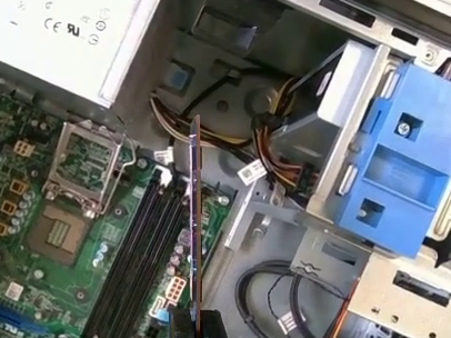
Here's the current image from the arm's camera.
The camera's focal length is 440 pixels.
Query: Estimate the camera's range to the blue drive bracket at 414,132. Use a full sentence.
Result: The distance between the lens and the blue drive bracket at 414,132 is 0.20 meters.
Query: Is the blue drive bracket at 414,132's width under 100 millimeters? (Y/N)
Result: Y
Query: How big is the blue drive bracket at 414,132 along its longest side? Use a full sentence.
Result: Physically, the blue drive bracket at 414,132 is about 0.08 meters in length.
